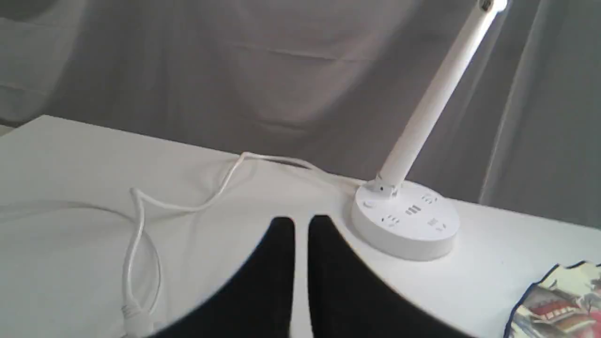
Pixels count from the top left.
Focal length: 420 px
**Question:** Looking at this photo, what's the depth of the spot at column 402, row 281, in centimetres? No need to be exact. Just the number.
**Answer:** 50

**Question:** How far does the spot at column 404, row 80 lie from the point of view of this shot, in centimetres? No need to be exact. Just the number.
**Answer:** 127

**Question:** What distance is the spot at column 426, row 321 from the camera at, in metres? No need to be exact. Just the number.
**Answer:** 0.06

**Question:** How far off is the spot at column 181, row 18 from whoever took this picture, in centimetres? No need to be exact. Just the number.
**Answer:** 136

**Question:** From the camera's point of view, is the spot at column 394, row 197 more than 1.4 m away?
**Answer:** No.

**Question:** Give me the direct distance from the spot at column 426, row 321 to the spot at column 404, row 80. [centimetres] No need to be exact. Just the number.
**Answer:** 126

